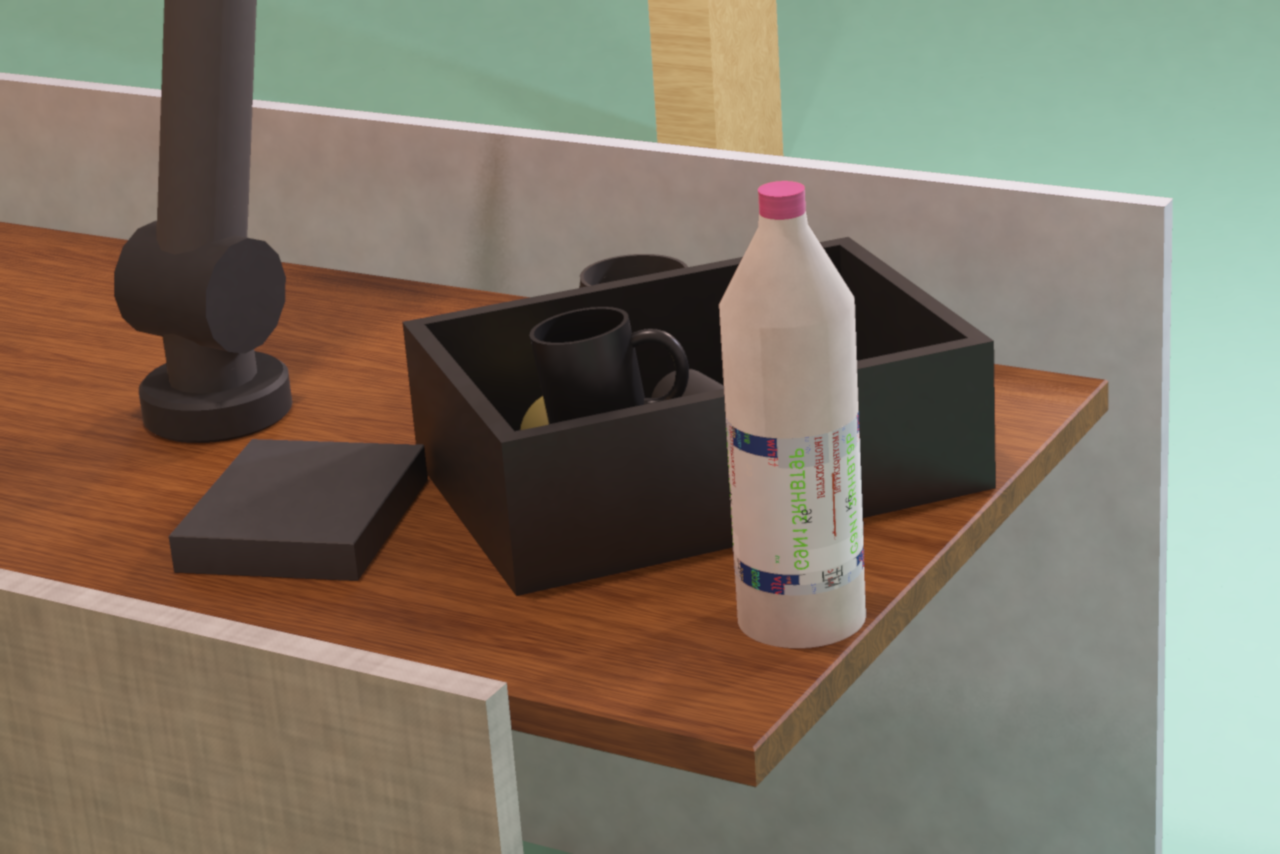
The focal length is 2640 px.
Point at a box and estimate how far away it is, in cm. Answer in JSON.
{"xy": [300, 510], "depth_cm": 195.6}
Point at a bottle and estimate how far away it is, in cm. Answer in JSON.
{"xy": [793, 433], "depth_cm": 171.3}
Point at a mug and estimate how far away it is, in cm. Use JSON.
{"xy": [596, 363], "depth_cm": 188.2}
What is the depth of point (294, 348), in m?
2.343
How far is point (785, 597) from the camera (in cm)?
176.2
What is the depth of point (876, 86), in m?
5.331
